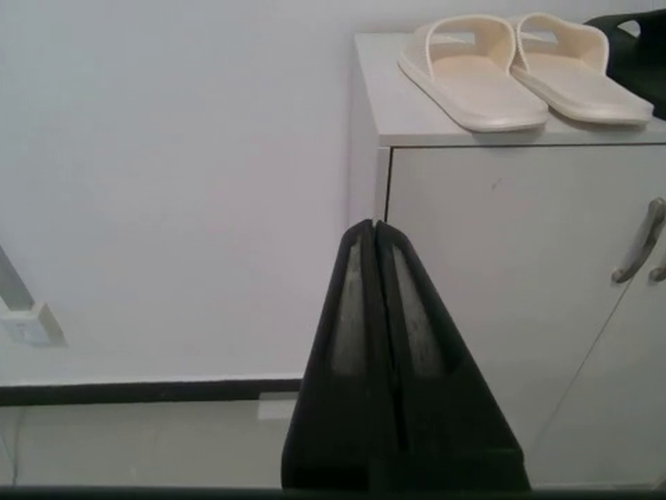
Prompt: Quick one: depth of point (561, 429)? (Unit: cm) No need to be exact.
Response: That's 54 centimeters.

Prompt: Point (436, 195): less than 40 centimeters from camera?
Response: yes

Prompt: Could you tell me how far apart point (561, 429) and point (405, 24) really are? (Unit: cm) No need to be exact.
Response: Close to 50 centimeters.

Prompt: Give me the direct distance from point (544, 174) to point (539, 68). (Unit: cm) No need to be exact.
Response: About 9 centimeters, straight-line.

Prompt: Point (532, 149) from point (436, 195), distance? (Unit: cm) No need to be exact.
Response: It's about 7 centimeters.

